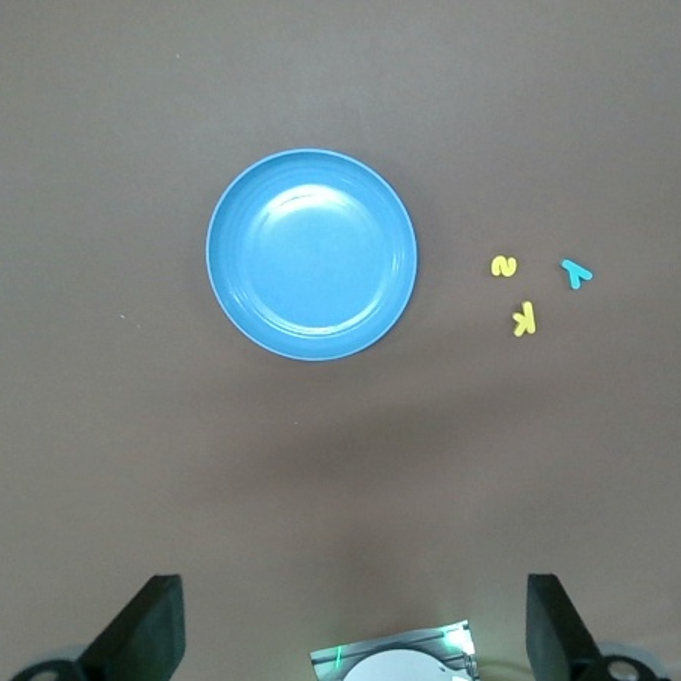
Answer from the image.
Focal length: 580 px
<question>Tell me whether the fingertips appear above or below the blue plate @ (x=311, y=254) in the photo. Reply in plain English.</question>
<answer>In the photo, the fingertips are below the blue plate @ (x=311, y=254).</answer>
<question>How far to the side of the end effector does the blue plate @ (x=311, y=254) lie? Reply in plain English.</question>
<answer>Maybe 70 mm to the left.</answer>
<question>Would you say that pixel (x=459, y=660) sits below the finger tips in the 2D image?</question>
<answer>Yes.</answer>
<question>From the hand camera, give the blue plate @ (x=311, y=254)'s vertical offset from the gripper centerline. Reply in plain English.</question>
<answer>Estimate: 136 mm up.</answer>
